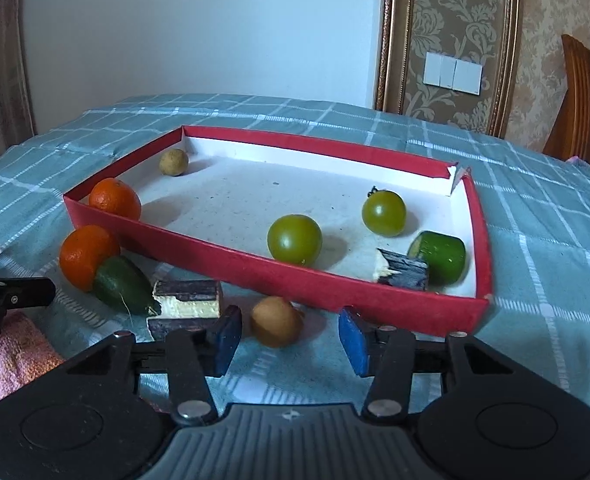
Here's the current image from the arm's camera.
Question: Camera distance of the surface at <486, 298>, in cm? Tell me briefly.
Answer: About 14.7cm.

Question: Judging from the image, how far is the surface at <340, 387> from the surface at <486, 298>, in cm? Tell me briefly.
Answer: roughly 8.9cm

Question: I'm trying to figure out if the surface at <269, 432> or the surface at <340, 387> is closer to the camera. Which? Answer in a sentence.
Answer: The surface at <269, 432> is closest.

Question: Give me the range from the camera to the surface at <70, 80>. I need it in cm. Answer in a sentence.
Answer: The depth is 82.5cm.

Question: In this picture, how far from the camera is the surface at <201, 234>, in cm? Tell me briefly.
Answer: Depth: 23.8cm.

Question: Which of the surface at <154, 318> and the surface at <275, 113> is the camera farther from? Answer in a sentence.
Answer: The surface at <275, 113> is further away.

